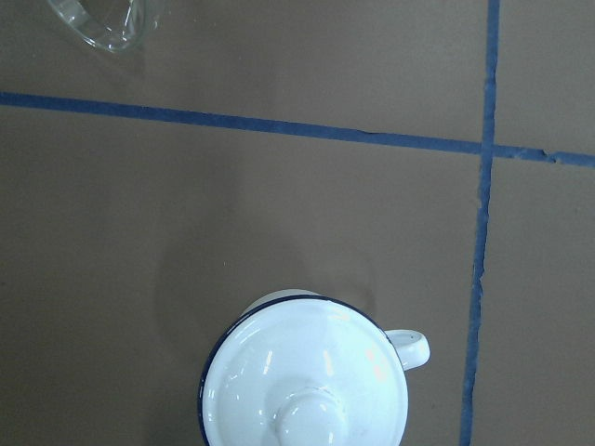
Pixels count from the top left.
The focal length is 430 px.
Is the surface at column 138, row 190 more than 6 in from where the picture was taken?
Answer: Yep
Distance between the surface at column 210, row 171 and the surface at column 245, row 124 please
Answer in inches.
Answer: 1.8
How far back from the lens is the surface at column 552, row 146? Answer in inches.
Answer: 13.9
